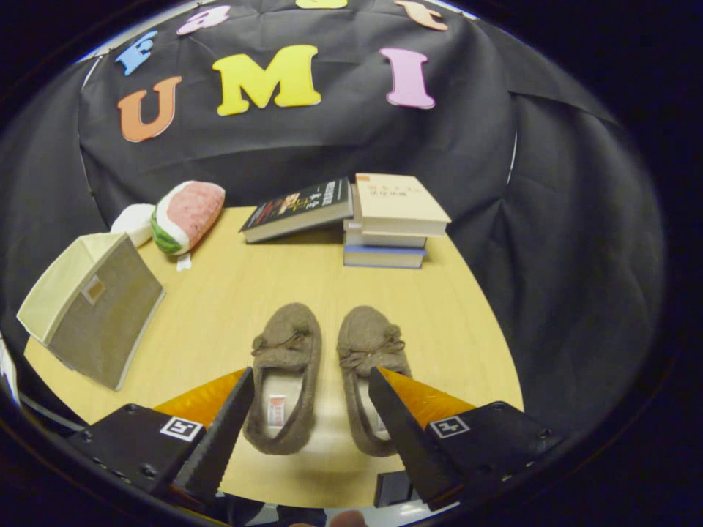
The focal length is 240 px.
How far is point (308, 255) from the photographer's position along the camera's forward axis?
1.621ft

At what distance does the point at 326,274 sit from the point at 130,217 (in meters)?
0.600

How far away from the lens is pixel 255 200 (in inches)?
30.43

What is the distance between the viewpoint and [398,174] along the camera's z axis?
0.773m

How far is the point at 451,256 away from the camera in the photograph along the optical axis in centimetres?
51.4

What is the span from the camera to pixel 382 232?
434 mm

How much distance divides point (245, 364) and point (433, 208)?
0.454 m

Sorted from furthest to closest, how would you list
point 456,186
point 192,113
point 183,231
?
point 456,186 → point 192,113 → point 183,231

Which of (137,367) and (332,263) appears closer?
(137,367)

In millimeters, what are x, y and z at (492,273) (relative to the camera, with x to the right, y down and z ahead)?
(608, 44, 878)

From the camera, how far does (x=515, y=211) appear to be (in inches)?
28.16

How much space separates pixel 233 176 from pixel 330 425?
850 millimetres

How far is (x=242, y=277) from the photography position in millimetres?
424

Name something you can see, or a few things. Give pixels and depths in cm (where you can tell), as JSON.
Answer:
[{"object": "plush watermelon slice", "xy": [186, 216], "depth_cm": 44.0}, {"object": "dark book", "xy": [299, 208], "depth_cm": 49.5}, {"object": "beige fabric storage box", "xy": [93, 315]}, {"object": "wooden table", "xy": [209, 307], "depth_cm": 35.4}, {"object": "white plush", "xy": [135, 222], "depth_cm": 43.3}]

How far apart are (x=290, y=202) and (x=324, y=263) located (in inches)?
8.21

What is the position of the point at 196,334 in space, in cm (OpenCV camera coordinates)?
(-24.6, 13.3, 30.6)

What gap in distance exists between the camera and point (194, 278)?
413mm

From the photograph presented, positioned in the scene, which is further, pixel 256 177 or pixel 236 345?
pixel 256 177
